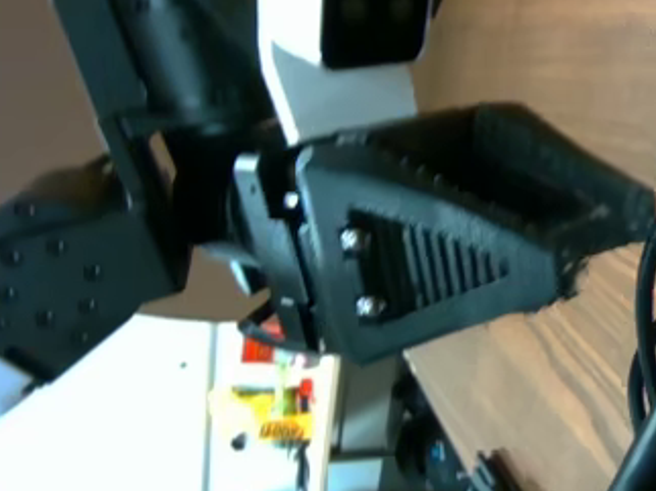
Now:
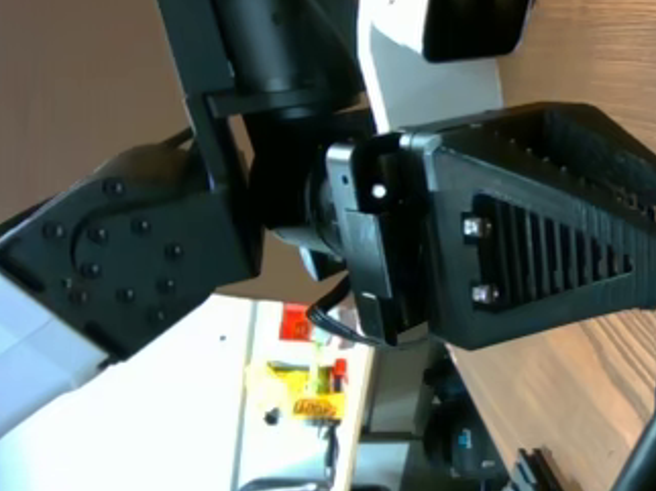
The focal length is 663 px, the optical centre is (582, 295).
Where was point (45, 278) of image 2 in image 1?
out of view
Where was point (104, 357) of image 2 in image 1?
[28, 381]
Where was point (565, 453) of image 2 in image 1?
[521, 452]
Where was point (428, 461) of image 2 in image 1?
[403, 476]
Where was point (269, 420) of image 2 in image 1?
[236, 446]
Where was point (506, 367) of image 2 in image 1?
[461, 373]
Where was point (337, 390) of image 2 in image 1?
[304, 410]
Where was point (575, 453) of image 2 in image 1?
[531, 451]
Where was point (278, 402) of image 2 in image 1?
[244, 426]
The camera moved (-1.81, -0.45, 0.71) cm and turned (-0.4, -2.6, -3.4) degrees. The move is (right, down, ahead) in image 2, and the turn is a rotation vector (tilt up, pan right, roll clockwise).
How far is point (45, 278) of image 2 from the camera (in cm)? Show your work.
Match in image 1: out of view, so can't triangulate
Estimated depth ≈ 23.0 cm
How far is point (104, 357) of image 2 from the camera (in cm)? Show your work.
Match in image 1: (28, 381)
Lens distortion: too large to triangulate
Estimated depth ≈ 24.5 cm
